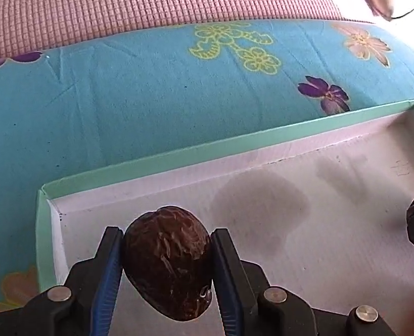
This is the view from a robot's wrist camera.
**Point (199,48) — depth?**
approx. 0.243 metres

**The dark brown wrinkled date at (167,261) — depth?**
approx. 0.104 metres

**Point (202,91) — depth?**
approx. 0.216 metres

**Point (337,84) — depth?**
approx. 0.250 metres

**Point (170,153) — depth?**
approx. 0.150 metres

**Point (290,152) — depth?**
approx. 0.192 metres

